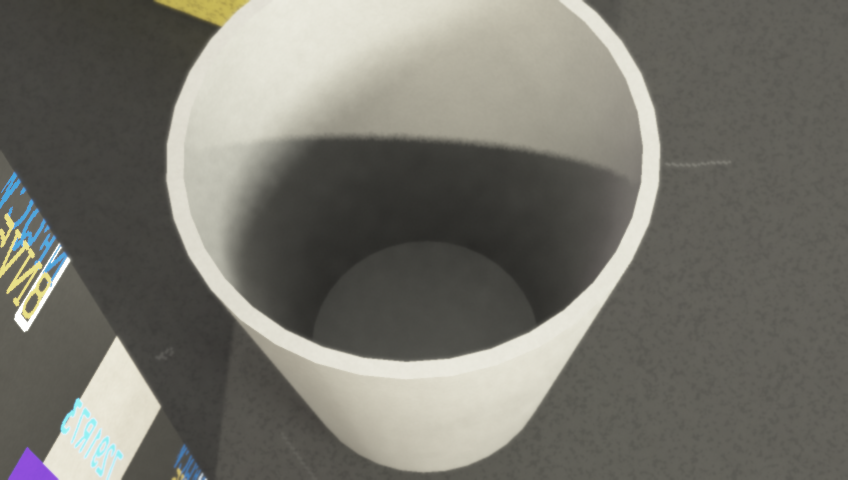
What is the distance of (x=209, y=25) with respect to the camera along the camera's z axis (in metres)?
0.382

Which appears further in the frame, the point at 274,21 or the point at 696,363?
the point at 696,363

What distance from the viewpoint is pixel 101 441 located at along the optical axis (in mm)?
247

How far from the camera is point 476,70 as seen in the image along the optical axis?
28.8 cm

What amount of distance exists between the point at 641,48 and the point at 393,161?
0.093 meters

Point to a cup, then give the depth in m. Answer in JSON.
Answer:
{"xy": [415, 205], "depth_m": 0.334}

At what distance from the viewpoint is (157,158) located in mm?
364

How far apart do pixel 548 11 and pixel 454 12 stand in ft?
0.071

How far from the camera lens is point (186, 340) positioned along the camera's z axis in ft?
1.124

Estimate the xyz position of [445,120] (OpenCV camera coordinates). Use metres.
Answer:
(0.005, -0.026, 0.305)

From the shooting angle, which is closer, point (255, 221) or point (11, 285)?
point (11, 285)

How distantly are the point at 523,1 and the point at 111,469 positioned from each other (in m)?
0.117

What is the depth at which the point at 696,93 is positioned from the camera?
1.210 feet

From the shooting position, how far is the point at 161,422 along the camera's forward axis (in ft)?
0.896

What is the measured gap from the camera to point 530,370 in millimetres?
247

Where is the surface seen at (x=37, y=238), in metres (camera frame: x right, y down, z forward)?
(-0.054, 0.000, 0.194)

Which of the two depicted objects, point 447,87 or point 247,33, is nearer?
point 247,33

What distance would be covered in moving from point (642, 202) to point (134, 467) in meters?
0.110
